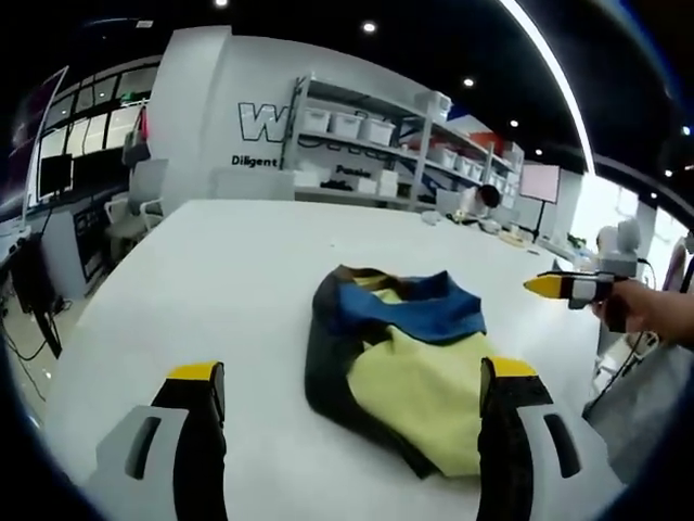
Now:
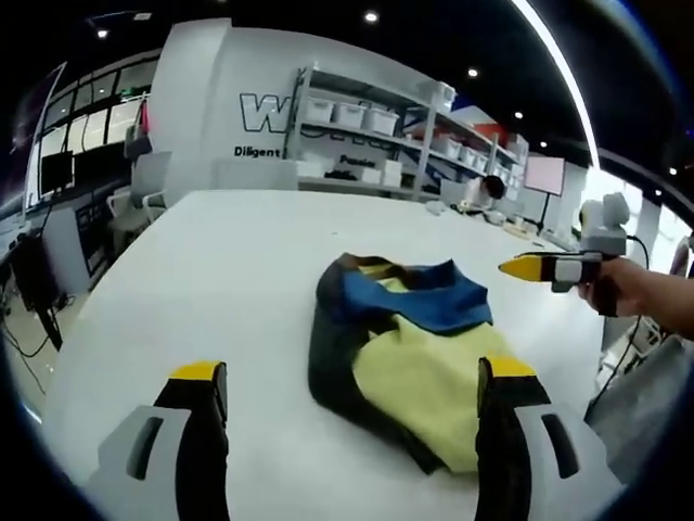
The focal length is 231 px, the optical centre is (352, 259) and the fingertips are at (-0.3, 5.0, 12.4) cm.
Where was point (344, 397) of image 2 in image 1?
[340, 405]
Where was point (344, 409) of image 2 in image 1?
[340, 416]
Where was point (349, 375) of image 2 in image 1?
[344, 383]
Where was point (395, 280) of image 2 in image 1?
[389, 291]
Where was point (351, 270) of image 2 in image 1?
[347, 282]
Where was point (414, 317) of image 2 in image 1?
[408, 328]
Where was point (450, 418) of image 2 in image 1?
[443, 424]
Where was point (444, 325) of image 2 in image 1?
[437, 334]
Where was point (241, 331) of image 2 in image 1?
[238, 339]
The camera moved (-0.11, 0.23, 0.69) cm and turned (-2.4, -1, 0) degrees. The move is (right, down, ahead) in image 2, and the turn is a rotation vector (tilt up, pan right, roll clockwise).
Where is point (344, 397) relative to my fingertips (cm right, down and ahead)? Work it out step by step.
Same point in image 1: (340, 405)
Lens distortion: too large to triangulate
Depth ≈ 15.9 cm
Right of the camera ≈ -0.6 cm
Down from the camera ≈ 11.0 cm
From the fingertips = (right, down, depth) − fingertips = (-0.6, 11.0, 15.9) − (-0.3, 5.0, 12.4) = (-0.3, 6.0, 3.5) cm
Would closing now pinch that exact spot? no
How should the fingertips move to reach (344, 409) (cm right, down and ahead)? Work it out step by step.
Same point in image 1: (340, 416)
Lens distortion: too large to triangulate
Depth ≈ 15.9 cm
Right of the camera ≈ -0.6 cm
Down from the camera ≈ 12.2 cm
From the fingertips = (right, down, depth) − fingertips = (-0.6, 12.2, 15.9) − (-0.3, 5.0, 12.4) = (-0.3, 7.2, 3.5) cm
Would closing now pinch that exact spot? no
